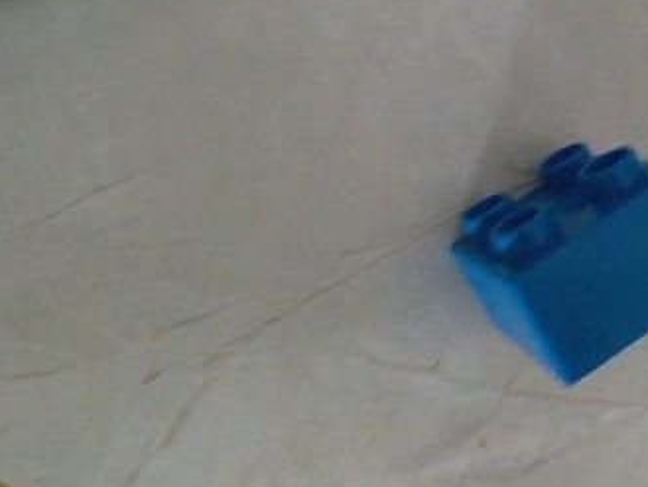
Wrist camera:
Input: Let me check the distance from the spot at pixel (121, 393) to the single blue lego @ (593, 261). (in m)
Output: 0.080 meters or so.
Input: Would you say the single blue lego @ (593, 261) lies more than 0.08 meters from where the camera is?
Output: Yes
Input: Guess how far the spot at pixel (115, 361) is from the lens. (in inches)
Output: I'd say 5.2 inches.
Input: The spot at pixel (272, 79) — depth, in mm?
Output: 128 millimeters.
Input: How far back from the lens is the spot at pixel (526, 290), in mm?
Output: Its depth is about 106 millimeters.
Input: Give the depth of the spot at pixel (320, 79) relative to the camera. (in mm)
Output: Roughly 129 millimeters.
